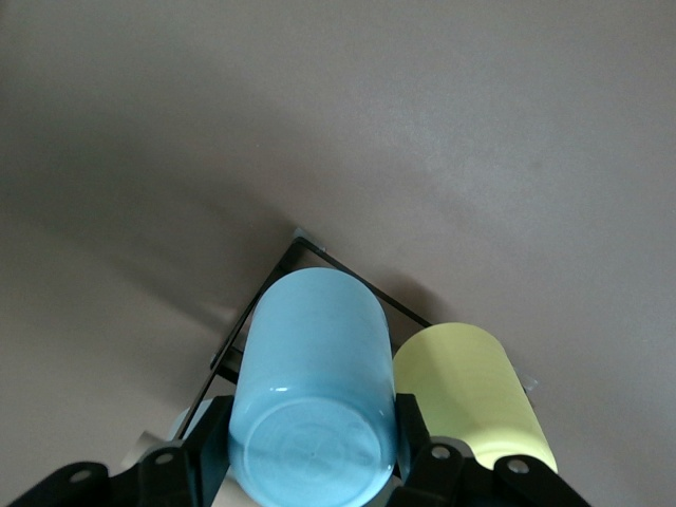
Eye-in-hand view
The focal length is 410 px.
Measured from the camera, point [493, 271] is 31.9 cm away.
The distance between the lens and point [623, 45] is 27.3 cm.
The distance between the lens and point [419, 186] is 30.0 cm.
Point [290, 22] sits 26.7 cm from the camera.
Point [568, 75] has a depth from the camera of 27.8 cm.
The distance separating point [323, 290] and point [290, 22] is roughly 19.2 cm.
